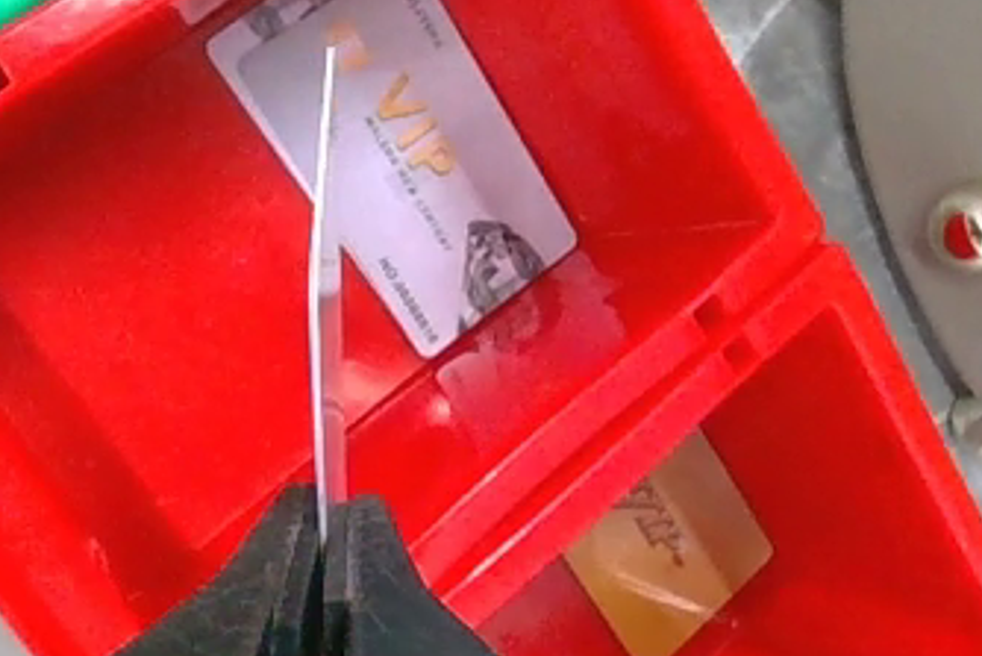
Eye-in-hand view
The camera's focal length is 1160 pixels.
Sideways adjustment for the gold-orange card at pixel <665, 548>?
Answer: 0.081 m to the right
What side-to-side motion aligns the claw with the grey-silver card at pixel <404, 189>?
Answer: 0.009 m to the right
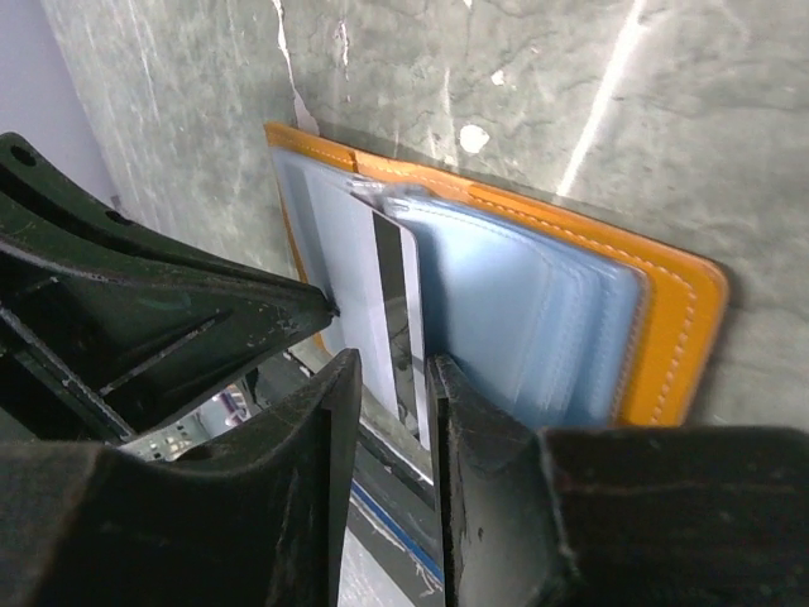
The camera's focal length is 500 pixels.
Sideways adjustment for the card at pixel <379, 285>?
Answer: 0.007 m to the left
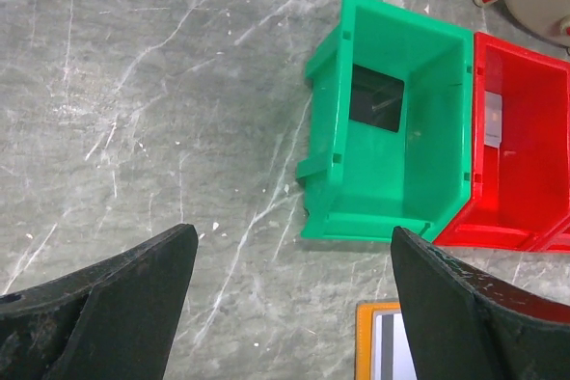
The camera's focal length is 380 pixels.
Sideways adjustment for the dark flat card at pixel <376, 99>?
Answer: 0.061 m to the right
